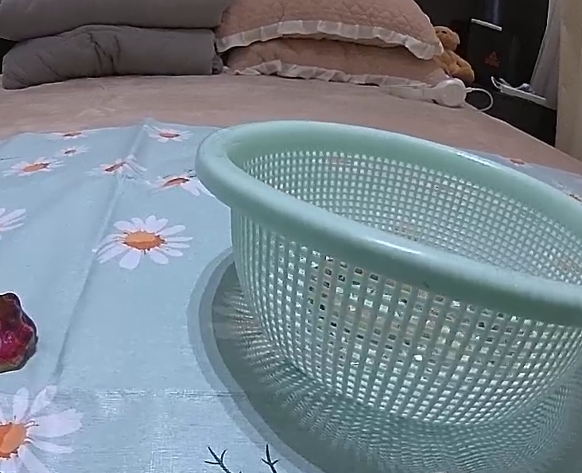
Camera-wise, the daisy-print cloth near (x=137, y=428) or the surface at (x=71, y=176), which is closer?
the daisy-print cloth near (x=137, y=428)
